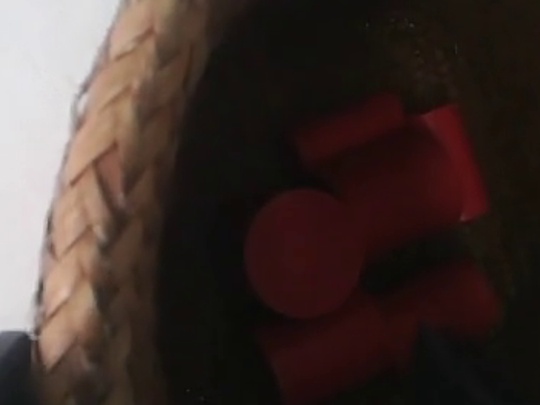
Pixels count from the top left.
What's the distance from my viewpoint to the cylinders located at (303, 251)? It's 31.0 cm away.
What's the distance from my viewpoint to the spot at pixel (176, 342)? It's 34.7 cm away.
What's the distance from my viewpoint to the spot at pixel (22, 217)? It's 32.5 cm away.
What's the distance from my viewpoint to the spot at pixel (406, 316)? It's 34.0 cm away.
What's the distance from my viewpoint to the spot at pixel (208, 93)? It's 35.3 cm away.
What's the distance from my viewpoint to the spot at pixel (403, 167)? It's 33.9 cm away.
